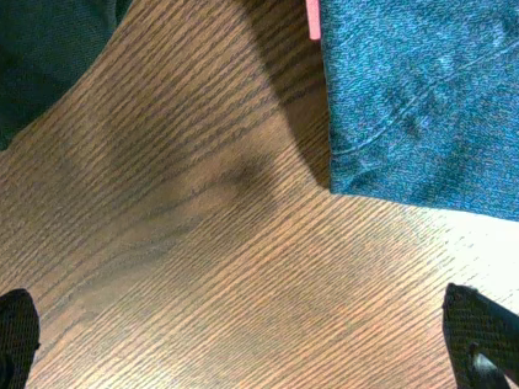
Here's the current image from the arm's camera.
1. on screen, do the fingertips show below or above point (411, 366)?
above
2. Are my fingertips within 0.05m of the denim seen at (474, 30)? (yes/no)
no
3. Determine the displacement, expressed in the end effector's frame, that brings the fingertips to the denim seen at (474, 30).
right 0.074m, up 0.059m and forward 0.054m
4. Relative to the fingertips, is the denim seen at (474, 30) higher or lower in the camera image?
higher
